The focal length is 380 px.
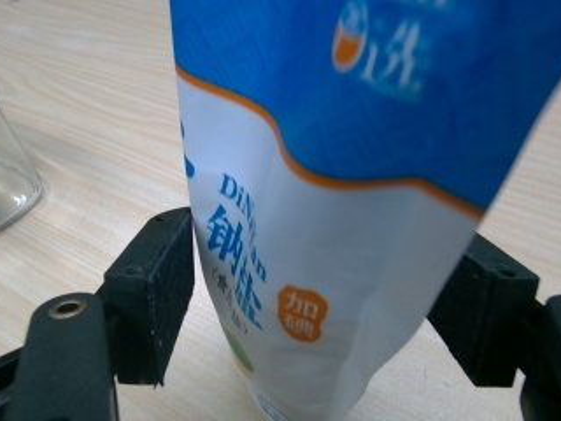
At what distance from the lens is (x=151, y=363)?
7.0 cm

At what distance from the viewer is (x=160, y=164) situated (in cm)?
26.8

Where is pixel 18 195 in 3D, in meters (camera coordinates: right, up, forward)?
(-0.169, 0.010, 0.237)

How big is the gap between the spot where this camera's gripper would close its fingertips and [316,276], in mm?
54

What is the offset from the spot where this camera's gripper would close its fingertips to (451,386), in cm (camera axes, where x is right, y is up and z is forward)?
(7.4, -7.4, 6.4)

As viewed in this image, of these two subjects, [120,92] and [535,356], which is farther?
[120,92]

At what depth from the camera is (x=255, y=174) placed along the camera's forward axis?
0.062 meters

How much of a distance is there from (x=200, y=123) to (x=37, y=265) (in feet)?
0.625

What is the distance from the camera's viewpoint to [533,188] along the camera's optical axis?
0.889 feet

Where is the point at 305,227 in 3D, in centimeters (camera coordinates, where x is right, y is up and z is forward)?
(0.4, -0.3, 6.3)

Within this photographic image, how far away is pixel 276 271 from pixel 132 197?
20.0 cm

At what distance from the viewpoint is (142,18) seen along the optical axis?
1.437 ft

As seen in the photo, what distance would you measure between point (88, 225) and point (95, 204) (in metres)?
0.018

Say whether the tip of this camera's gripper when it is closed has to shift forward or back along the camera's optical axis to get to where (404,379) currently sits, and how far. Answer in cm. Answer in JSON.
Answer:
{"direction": "forward", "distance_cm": 6.5}

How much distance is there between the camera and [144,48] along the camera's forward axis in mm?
386

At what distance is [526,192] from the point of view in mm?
268

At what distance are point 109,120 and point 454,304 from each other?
295 millimetres

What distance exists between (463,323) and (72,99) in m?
0.344

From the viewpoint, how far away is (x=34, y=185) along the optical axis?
242 millimetres

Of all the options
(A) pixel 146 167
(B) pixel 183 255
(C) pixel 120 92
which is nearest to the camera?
(B) pixel 183 255

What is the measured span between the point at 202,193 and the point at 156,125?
0.813 feet

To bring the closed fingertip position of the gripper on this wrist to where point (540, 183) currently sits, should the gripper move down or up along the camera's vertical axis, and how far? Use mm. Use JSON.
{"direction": "up", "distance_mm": 26}

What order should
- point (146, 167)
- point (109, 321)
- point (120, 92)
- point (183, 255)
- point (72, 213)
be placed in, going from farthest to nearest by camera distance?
point (120, 92)
point (146, 167)
point (72, 213)
point (183, 255)
point (109, 321)

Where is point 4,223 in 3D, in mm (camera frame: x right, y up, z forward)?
(-165, -8, 220)

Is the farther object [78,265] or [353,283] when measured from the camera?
[78,265]

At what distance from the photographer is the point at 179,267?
0.083 meters
